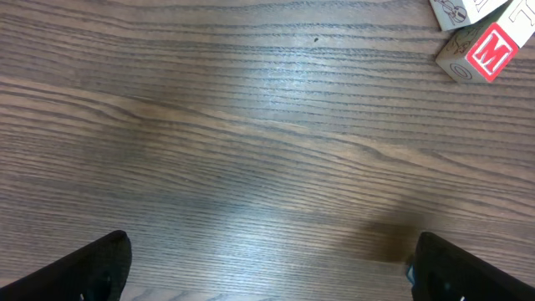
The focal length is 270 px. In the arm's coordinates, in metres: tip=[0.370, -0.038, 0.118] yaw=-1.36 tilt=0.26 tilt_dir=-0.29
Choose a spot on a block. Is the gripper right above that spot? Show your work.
Block: pixel (457, 12)
Spot straight below the gripper: (247, 158)
Offset right in the picture ≈ 0.147 m
Offset up in the picture ≈ 0.107 m
Picture right, in the arm's axes = (cos(yaw), sin(yaw)) = (cos(-1.36), sin(-1.36)) = (0.209, -0.978)
Picture up, in the arm's axes = (-sin(yaw), cos(yaw)) = (0.978, 0.209)
Move = offset right × picture right + offset up × picture up = 0.147 × (0.209, -0.978) + 0.107 × (0.978, 0.209) = (0.135, -0.121) m
Target = tip + move = (0.370, -0.038) + (0.135, -0.121) = (0.505, -0.159) m
Distance to move = √(0.135² + (-0.121)²) = 0.181 m
Lined up (within 0.02 m)? 0.181 ≥ 0.02, so no
